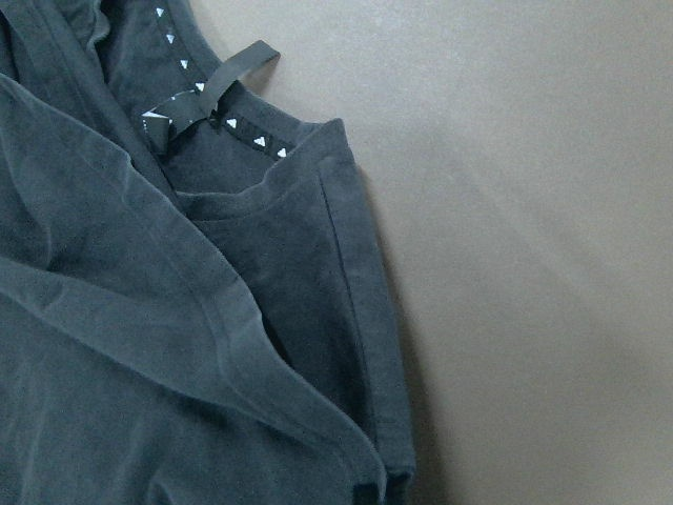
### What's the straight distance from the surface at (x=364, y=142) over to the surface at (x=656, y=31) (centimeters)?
13.9 cm

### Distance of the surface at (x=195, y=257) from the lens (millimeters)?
235 mm

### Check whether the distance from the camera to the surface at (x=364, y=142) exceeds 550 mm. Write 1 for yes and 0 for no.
0

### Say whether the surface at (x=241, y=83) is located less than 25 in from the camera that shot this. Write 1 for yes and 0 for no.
1

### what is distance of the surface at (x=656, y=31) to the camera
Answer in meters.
0.215 m

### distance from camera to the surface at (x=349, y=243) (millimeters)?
234 mm

